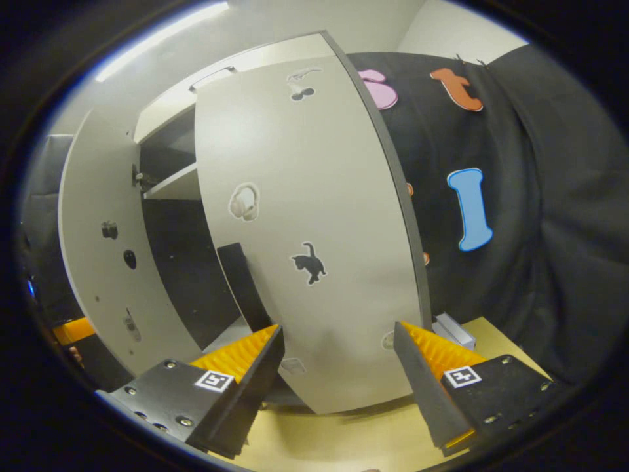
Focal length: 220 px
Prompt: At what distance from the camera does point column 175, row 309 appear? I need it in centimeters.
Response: Approximately 36.3 centimeters.

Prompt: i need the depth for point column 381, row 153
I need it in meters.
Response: Approximately 0.249 meters.

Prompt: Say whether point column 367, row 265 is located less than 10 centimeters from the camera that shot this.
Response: No.

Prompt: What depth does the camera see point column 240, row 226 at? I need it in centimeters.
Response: Approximately 27.7 centimeters.

